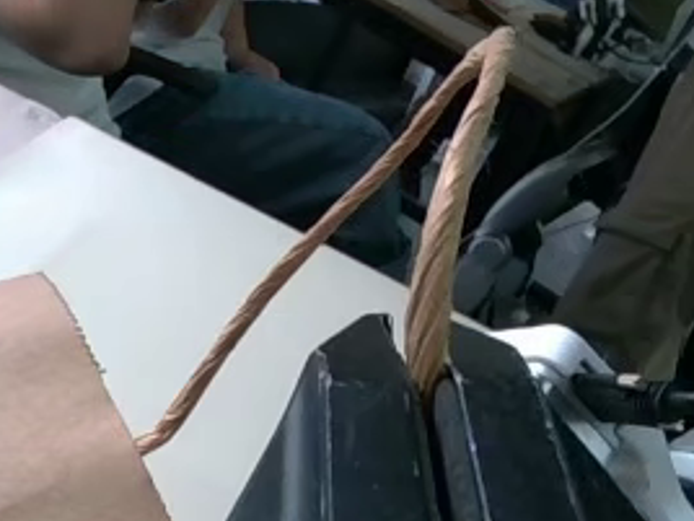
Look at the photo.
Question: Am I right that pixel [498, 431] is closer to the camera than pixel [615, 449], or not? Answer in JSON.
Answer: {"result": true}

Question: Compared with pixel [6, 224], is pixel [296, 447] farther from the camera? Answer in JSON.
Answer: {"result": false}

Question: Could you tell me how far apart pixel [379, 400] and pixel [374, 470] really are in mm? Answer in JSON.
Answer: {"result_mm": 8}

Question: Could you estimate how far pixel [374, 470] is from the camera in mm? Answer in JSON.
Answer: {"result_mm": 68}

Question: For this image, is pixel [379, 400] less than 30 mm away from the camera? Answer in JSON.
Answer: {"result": false}

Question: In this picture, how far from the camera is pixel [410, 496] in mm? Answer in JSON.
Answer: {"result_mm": 66}

